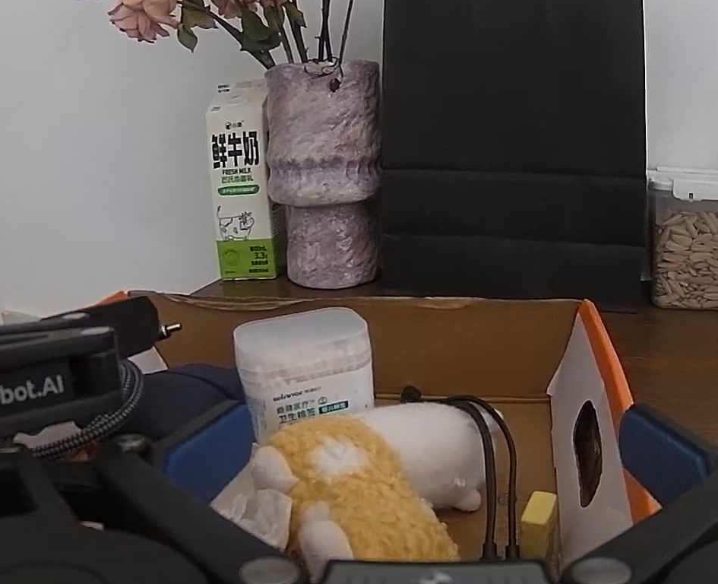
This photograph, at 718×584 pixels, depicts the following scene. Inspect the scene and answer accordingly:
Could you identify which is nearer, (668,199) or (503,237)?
(668,199)

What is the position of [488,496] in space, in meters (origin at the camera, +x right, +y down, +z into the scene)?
(0.057, 0.094, 0.240)

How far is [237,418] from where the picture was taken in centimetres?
12.2

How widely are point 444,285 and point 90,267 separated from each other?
27.34 inches

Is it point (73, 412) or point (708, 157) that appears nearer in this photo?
point (73, 412)

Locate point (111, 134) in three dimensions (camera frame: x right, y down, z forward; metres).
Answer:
(-0.412, -0.249, 0.839)

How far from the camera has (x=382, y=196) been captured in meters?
0.562

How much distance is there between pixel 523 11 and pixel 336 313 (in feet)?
1.161

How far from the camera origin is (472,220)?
53.1cm

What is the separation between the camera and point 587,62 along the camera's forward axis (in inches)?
17.45

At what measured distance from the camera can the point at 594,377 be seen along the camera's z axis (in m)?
0.259

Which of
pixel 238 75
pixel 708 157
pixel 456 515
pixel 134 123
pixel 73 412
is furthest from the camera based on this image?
pixel 134 123

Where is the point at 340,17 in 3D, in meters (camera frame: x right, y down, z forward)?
(-0.028, -0.303, 0.576)

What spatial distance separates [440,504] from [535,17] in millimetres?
427

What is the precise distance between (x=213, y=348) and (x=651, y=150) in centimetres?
48.2

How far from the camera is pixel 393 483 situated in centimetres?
21.1

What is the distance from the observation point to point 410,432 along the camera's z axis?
9.79 inches

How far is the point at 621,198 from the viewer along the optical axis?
0.463 metres

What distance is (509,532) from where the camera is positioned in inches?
9.48

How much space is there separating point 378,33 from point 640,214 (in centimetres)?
36.6

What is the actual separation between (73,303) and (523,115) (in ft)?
2.944

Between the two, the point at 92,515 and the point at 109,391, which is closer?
the point at 92,515

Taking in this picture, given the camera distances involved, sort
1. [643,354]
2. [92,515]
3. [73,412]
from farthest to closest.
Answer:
1. [643,354]
2. [73,412]
3. [92,515]
